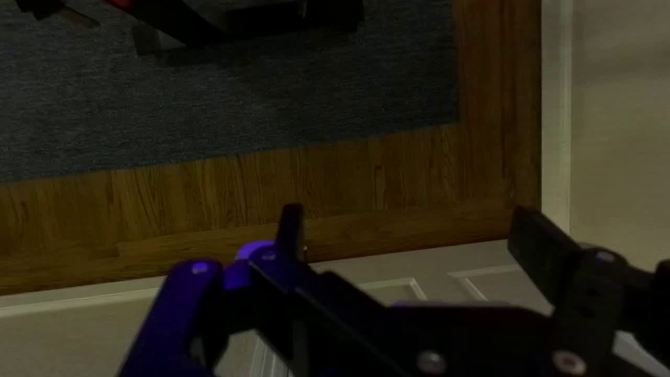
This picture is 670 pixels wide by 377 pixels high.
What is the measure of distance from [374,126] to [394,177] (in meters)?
0.192

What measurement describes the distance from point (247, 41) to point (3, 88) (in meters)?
0.752

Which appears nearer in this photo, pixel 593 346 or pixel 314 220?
pixel 593 346

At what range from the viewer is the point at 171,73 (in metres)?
1.193

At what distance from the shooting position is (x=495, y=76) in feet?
4.151

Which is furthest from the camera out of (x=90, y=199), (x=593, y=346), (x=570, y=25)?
(x=90, y=199)

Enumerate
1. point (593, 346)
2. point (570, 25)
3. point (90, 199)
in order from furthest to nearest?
point (90, 199) → point (570, 25) → point (593, 346)

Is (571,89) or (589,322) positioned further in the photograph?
(571,89)

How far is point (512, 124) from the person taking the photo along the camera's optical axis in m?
1.304

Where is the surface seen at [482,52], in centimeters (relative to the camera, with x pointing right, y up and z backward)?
(47.2, 44.6, -124.6)

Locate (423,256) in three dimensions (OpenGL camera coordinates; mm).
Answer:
(293, -229, -1308)

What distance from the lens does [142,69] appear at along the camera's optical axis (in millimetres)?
1183

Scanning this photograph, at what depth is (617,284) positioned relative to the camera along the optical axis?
0.098 metres

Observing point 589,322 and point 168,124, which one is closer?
point 589,322

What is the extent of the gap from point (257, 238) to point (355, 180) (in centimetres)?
39.5

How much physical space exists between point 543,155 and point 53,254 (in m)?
1.698

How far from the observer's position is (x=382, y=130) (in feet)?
4.186

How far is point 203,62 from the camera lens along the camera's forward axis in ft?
3.912

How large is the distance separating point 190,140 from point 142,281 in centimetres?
51.0

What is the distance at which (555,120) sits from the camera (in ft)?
4.101

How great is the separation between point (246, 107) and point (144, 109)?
314 mm

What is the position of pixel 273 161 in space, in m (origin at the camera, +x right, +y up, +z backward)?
(-0.213, 0.096, -1.284)

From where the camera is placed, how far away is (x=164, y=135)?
1231 millimetres
